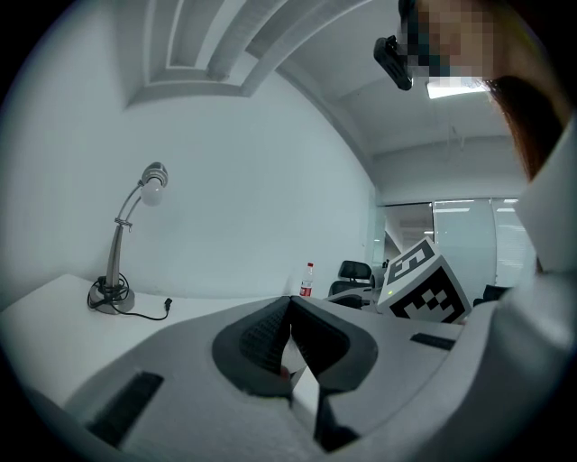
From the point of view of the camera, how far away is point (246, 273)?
25.25 inches

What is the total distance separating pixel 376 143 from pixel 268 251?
9.954ft

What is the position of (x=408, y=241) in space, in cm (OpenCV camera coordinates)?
(449.8, 41.0, 416.5)

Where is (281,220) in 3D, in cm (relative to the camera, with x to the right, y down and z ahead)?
(-4.4, -5.7, 77.9)

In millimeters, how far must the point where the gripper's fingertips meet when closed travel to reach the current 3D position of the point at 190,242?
553

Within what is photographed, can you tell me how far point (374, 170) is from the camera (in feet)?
8.035

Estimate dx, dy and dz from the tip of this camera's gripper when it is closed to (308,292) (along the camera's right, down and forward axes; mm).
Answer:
(100, 296, 609)

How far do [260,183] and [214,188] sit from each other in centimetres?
23.7

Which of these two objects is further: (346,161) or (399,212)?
(399,212)

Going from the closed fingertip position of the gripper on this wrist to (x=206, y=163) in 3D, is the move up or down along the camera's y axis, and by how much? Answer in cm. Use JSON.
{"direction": "up", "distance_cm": 34.8}

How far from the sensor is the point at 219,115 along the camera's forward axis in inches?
20.52

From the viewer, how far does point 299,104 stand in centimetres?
88.8

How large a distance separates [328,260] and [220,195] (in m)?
0.925

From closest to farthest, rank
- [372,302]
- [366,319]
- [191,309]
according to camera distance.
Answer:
[366,319], [372,302], [191,309]

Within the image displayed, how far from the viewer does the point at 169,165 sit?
0.414 meters

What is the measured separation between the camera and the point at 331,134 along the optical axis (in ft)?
3.845

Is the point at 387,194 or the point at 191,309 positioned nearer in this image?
the point at 191,309

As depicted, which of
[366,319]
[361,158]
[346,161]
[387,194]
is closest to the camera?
[366,319]

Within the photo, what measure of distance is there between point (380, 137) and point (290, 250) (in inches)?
113.52

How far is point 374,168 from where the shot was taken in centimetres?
245.6

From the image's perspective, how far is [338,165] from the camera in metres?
1.222

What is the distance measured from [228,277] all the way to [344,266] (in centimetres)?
106.3

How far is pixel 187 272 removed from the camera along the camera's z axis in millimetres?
468

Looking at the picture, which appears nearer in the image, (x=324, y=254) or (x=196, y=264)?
(x=196, y=264)

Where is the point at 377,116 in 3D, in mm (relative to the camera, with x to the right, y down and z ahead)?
(1506, -1953, 1686)

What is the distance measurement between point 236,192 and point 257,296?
1.778 feet

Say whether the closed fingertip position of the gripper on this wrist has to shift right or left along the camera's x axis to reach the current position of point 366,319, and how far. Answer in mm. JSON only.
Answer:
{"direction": "right", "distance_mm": 34}
